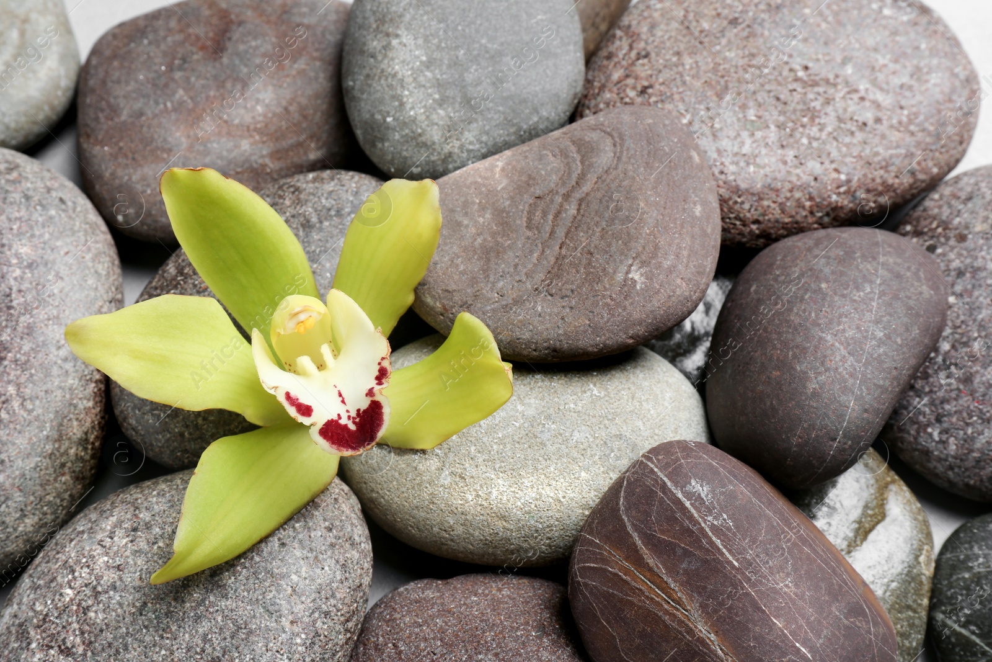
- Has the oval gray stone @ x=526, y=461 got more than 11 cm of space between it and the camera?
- Yes.
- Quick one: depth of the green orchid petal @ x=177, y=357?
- 17.4 cm or so.
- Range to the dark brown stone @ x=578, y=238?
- Roughly 19.9 cm.
